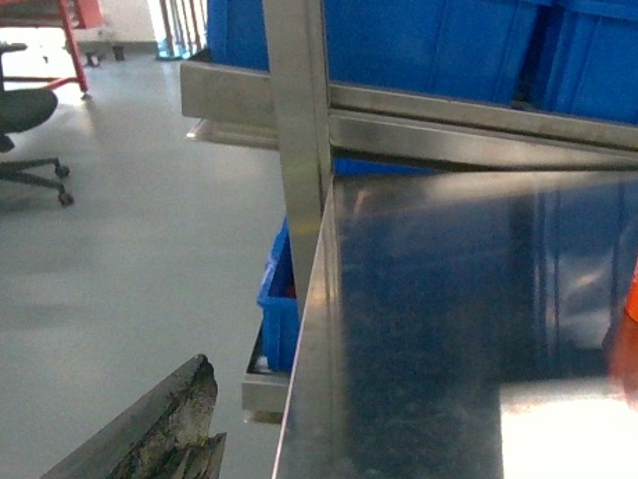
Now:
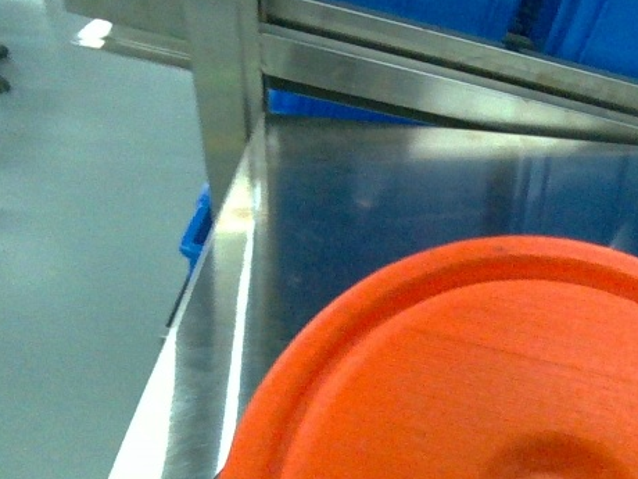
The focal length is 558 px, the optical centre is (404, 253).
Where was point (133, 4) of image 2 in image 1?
[233, 105]
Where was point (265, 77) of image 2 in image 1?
[332, 147]
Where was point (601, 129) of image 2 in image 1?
[596, 162]
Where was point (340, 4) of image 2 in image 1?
[384, 90]
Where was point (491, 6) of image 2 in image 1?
[497, 80]
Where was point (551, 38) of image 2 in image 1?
[546, 98]
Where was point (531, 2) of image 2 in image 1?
[528, 74]
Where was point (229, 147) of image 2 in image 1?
[307, 204]
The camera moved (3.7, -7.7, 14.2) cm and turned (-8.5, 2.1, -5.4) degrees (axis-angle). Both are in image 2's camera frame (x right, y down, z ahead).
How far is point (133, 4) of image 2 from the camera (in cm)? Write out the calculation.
Same point in image 1: (233, 105)
Lens distortion: small
Without the rotation = (233, 105) rotated by (8.5, -2.1, 5.4) degrees = (220, -8)
Shift in x = 220 − 133 = 87 px
Pixels from centre = 220 − 404 = -184 px
Depth = (focal length × move right − pixels from centre × move ahead) / shift = (558 × 3.7 − (-184) × 14.2) / 87 = (2064.6 − (-2612.8)) / 87 = 4677.4 / 87 = 53.8 cm
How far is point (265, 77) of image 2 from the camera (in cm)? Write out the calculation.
Same point in image 1: (332, 147)
Lens distortion: small
Without the rotation = (332, 147) rotated by (8.5, -2.1, 5.4) degrees = (322, 50)
Shift in x = 322 − 265 = 57 px
Pixels from centre = 322 − 404 = -82 px
Depth = (focal length × move right − pixels from centre × move ahead) / shift = (558 × 3.7 − (-82) × 14.2) / 57 = (2064.6 − (-1164.4)) / 57 = 3229 / 57 = 56.6 cm
